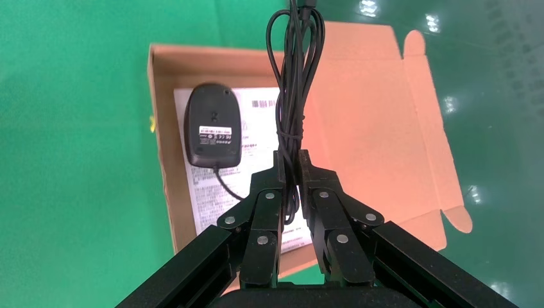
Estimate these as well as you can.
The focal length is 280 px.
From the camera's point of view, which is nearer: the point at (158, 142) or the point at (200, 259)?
point at (200, 259)
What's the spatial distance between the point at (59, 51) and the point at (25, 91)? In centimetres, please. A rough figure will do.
5
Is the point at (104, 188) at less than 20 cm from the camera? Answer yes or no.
No
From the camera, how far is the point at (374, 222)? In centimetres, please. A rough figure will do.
10
